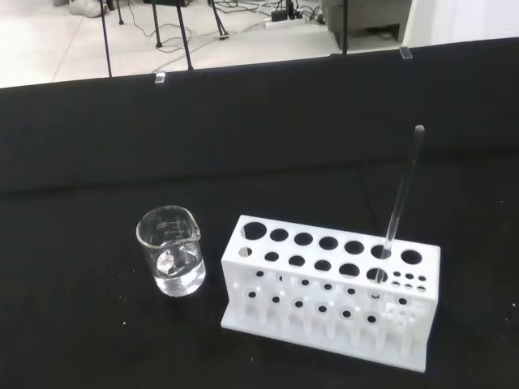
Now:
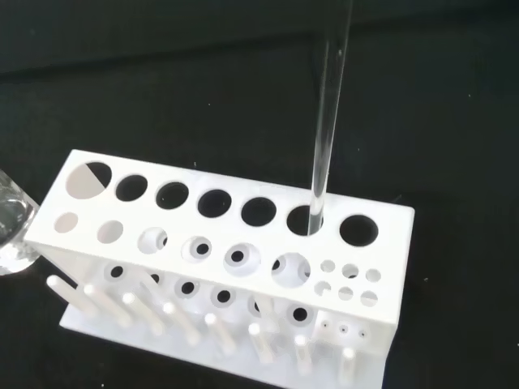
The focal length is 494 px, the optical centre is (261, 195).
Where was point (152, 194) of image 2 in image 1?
[292, 238]
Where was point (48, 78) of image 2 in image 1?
[189, 182]
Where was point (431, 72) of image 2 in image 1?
[438, 186]
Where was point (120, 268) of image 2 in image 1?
[253, 293]
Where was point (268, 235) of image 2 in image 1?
[362, 258]
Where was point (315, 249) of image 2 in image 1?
[389, 265]
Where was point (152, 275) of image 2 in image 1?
[274, 298]
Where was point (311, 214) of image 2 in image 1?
[384, 249]
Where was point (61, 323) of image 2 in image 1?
[222, 324]
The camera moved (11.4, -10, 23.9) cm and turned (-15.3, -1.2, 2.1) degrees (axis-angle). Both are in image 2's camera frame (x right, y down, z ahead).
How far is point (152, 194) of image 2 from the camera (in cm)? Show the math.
In image 1: (292, 238)
Lens distortion: small
Corrected for the turn = (292, 238) rotated by (15.3, 1.2, -2.1) degrees = (302, 104)
Parallax in x = 302 − 152 = 150 px
Pixels from centre = 302 − 261 = 41 px
Depth = (focal length × move right − pixels from centre × move ahead) / parallax = (494 × 11.4 − 41 × 23.9) / 150 = (5631.6 − 979.9) / 150 = 4651.7 / 150 = 31.0 cm
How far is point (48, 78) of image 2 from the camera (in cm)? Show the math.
In image 1: (189, 182)
Lens distortion: small
Corrected for the turn = (189, 182) rotated by (15.3, 1.2, -2.1) degrees = (194, 49)
Parallax in x = 194 − 48 = 146 px
Pixels from centre = 194 − 261 = -67 px
Depth = (focal length × move right − pixels from centre × move ahead) / parallax = (494 × 11.4 − (-67) × 23.9) / 146 = (5631.6 − (-1601.3)) / 146 = 7232.9 / 146 = 49.5 cm
